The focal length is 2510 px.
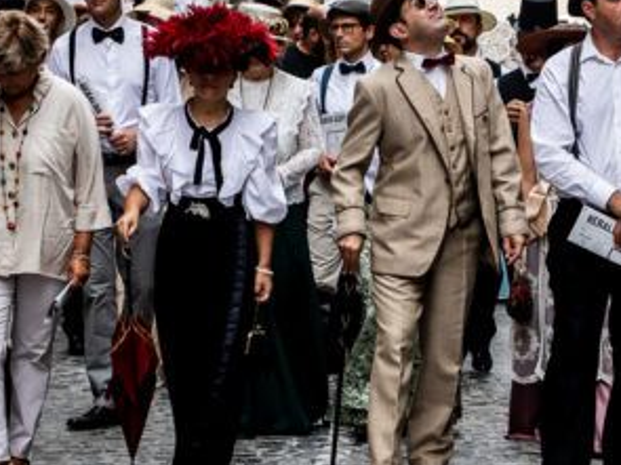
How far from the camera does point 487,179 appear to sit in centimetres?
950

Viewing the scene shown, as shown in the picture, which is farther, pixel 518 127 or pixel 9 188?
pixel 518 127

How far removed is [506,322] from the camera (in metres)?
15.5

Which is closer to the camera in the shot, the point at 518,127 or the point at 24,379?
the point at 24,379

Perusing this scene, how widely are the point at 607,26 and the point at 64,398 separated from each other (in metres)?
4.05

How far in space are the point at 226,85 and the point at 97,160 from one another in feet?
2.07

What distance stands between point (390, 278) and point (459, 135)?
0.60 m

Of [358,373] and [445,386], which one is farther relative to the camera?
[358,373]

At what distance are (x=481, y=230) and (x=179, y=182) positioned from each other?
1.16 metres

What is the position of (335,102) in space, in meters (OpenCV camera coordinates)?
(0.13, -0.67, 12.89)

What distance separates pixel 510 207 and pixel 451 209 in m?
0.25

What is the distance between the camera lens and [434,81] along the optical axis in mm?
9523

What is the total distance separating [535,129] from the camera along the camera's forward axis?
9.40m

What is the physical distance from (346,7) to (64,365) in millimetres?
2407

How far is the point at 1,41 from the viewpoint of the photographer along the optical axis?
9520 millimetres

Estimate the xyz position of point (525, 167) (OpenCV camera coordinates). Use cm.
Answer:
(93, -28, 1081)

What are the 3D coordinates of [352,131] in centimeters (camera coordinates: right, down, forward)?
(16, -38, 952)

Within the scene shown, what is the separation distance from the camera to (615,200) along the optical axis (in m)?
9.13

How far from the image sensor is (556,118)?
30.6ft

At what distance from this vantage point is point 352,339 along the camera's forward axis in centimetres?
965

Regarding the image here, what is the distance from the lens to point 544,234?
35.5ft
